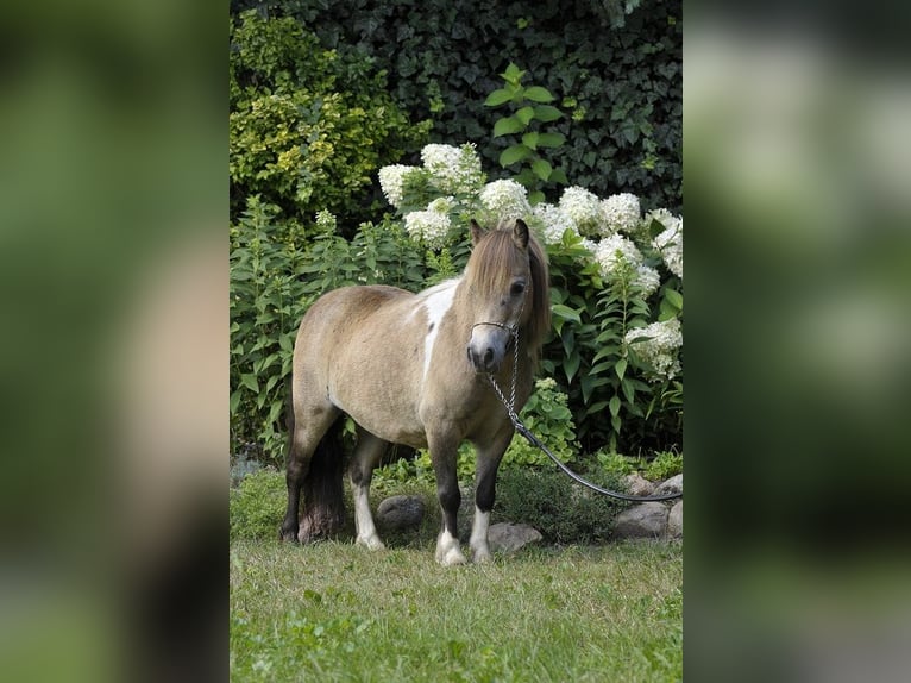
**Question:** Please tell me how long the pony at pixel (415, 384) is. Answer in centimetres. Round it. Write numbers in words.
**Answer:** one hundred fifteen centimetres

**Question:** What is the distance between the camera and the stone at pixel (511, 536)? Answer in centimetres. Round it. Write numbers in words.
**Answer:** four hundred eighty-six centimetres

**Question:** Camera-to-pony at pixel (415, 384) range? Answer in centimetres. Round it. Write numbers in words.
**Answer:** four hundred seventy-two centimetres

